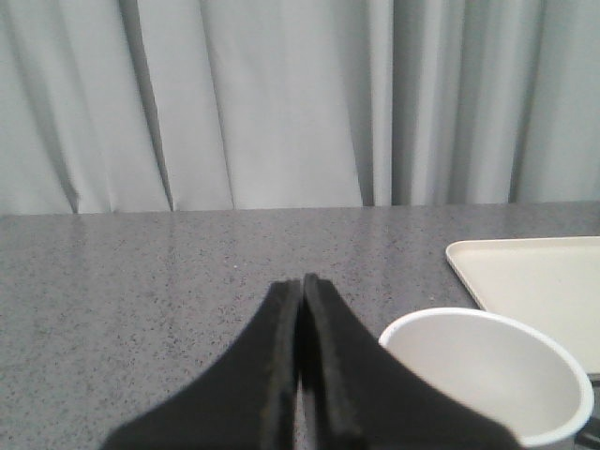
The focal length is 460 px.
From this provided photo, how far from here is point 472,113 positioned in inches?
25.81

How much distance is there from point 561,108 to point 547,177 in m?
0.102

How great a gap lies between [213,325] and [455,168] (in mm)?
450

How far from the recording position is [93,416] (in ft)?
0.993

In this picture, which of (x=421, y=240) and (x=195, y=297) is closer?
(x=195, y=297)

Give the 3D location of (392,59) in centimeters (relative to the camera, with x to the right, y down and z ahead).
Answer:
(12.0, -19.0, 60.6)

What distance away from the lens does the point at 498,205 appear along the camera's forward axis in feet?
2.162

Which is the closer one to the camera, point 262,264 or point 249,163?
point 262,264

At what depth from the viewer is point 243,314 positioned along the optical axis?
410 mm

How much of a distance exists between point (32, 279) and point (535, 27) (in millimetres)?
674

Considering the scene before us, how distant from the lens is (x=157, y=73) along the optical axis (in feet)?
1.916

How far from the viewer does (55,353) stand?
365 mm

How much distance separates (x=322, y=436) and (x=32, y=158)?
67.4 cm

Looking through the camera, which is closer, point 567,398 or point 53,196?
point 567,398

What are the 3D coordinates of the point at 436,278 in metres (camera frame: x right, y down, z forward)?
(0.136, 0.075, 0.463)

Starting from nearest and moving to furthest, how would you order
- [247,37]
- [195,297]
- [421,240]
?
[195,297]
[421,240]
[247,37]

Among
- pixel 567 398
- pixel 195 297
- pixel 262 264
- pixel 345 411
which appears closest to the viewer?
pixel 345 411

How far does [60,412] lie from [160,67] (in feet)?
1.362

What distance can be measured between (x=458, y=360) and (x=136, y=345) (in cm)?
24.9

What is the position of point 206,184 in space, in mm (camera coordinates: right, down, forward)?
(-133, -28, 650)

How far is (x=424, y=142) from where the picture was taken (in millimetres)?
652

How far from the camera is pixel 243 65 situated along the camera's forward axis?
610 millimetres

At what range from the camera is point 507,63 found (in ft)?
1.993
